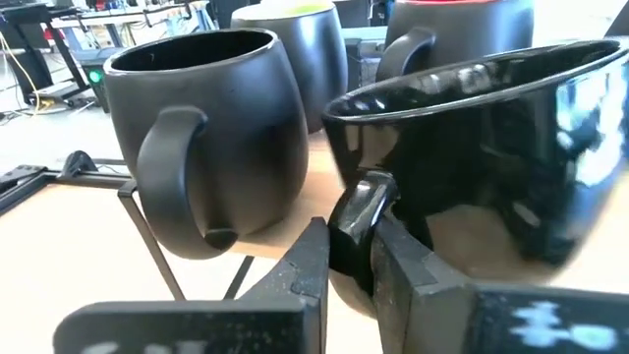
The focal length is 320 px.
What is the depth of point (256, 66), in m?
0.143
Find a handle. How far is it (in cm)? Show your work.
Pixel: (407, 50)
Edges: (389, 45), (415, 63)
Apparent size = √((415 − 389)² + (63 − 45)²) = 32 px
True size ≈ 2.0 cm
Depth = focal length × true size / apparent size = 320 × 2.0 / 32 = 20.0 cm
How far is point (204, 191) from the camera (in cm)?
15.2
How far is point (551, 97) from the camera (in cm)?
9.3
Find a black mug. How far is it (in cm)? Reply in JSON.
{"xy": [442, 32], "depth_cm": 19.6}
